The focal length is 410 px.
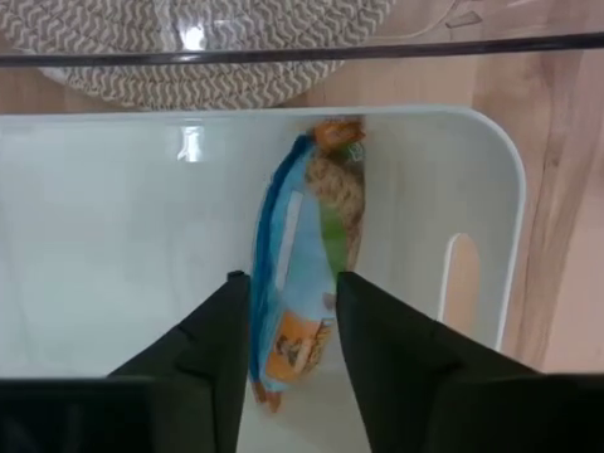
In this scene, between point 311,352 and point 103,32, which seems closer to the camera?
point 103,32

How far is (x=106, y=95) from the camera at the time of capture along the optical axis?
16.0cm

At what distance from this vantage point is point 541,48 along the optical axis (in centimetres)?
17.9

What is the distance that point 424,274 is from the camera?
203mm

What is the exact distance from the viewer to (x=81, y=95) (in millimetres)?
161

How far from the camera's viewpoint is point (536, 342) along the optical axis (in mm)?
221

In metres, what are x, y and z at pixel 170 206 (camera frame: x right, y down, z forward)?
(-0.058, -0.009, 0.177)

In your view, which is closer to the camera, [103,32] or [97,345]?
[103,32]

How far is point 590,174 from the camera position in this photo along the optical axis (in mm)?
197

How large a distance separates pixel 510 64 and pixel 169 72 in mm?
142

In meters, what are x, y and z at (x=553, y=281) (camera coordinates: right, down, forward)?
(0.122, 0.027, 0.212)

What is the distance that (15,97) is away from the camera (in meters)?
0.160

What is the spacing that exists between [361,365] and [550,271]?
16.1 cm

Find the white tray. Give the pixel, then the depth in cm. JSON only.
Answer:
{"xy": [52, 239], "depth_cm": 17.4}

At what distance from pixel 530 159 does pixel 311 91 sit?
104mm

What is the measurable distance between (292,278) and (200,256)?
4.5 centimetres

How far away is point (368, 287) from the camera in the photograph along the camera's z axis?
9.8 cm
